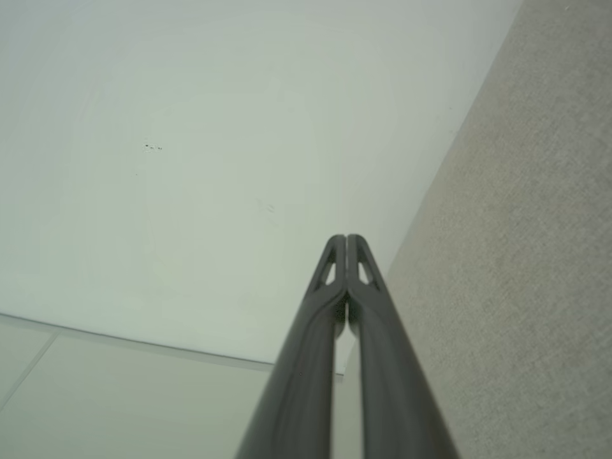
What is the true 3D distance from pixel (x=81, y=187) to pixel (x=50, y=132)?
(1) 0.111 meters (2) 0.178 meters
(1) 0.111 meters
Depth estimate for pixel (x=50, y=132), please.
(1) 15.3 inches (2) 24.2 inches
(2) 24.2 inches
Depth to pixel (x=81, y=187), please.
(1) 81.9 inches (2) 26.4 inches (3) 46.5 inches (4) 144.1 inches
(2) 26.4 inches
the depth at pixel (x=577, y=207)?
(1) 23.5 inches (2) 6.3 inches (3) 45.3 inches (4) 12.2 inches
(2) 6.3 inches
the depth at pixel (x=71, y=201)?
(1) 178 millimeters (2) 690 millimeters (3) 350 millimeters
(2) 690 millimeters
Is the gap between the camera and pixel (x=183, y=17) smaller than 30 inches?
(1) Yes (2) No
(1) Yes
